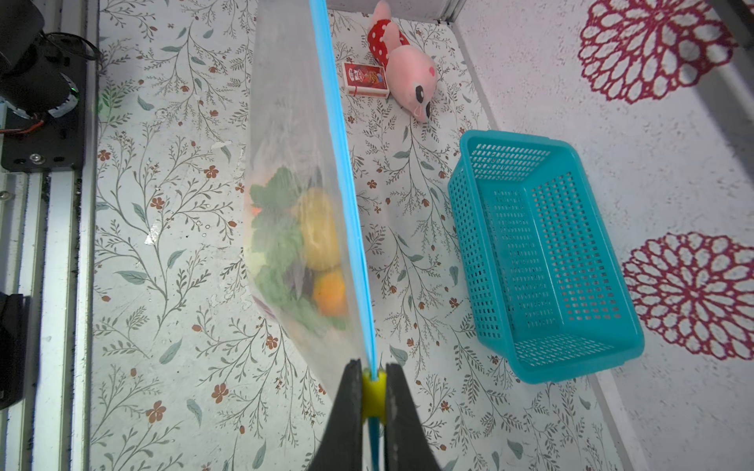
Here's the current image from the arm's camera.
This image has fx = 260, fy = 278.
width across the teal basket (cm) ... 25.4
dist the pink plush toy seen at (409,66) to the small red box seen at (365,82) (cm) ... 9.1
